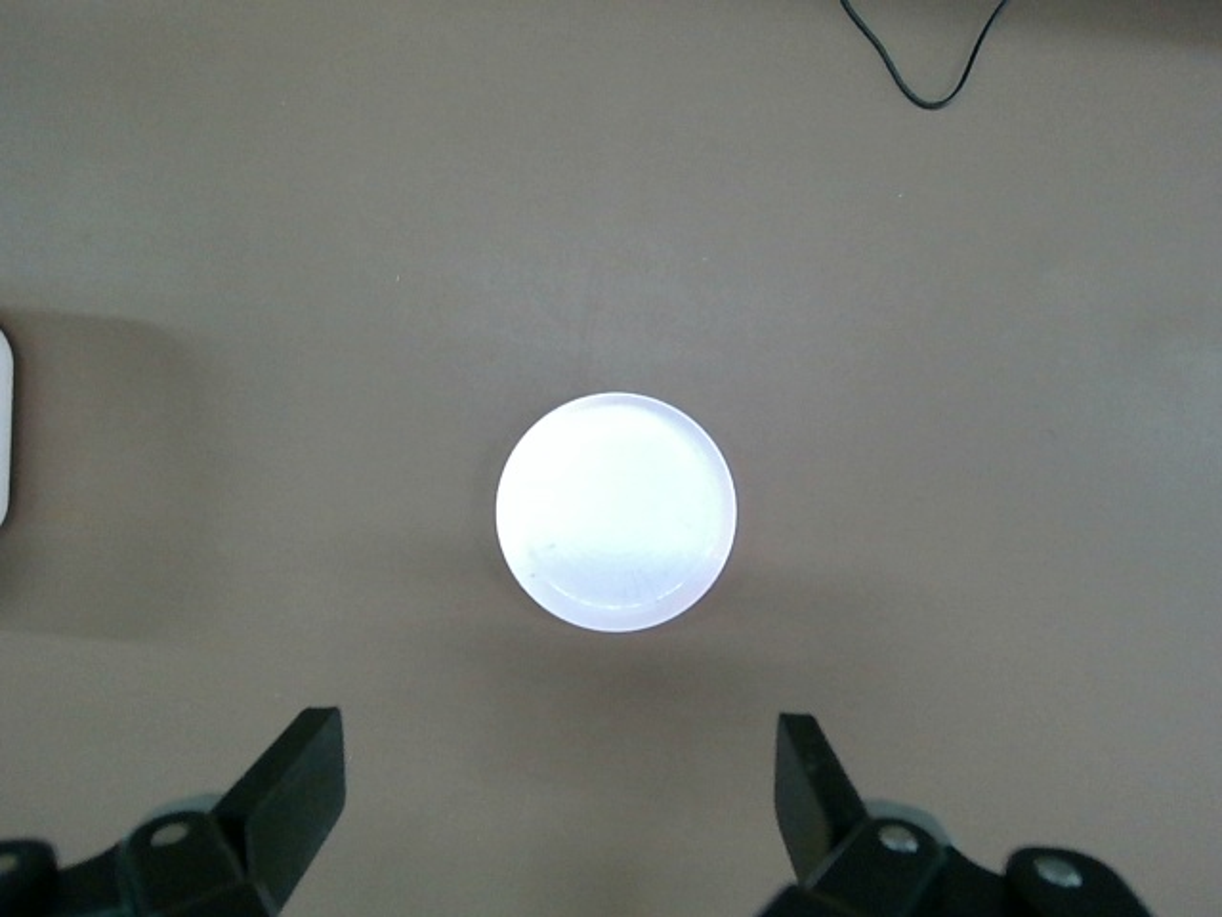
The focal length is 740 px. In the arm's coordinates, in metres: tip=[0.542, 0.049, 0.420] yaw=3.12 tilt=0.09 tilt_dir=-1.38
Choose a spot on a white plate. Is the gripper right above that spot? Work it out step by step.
White plate: at (617, 514)
Going straight down, the gripper lands at: (606, 521)
Offset right in the picture ≈ 0.009 m
Offset up in the picture ≈ 0.005 m
Picture right, in the arm's axes = (cos(yaw), sin(yaw)) = (cos(3.12), sin(3.12)) = (-1.000, 0.022)
Picture up, in the arm's axes = (-sin(yaw), cos(yaw)) = (-0.022, -1.000)
Move = offset right × picture right + offset up × picture up = 0.009 × (-1.000, 0.022) + 0.005 × (-0.022, -1.000) = (-0.009, -0.005) m
Target = tip + move = (0.542, 0.049) + (-0.009, -0.005) = (0.533, 0.044) m
Length of the move = √((-0.009)² + (-0.005)²) = 0.010 m
Lined up (within 0.02 m)? 0.010 < 0.02, so yes
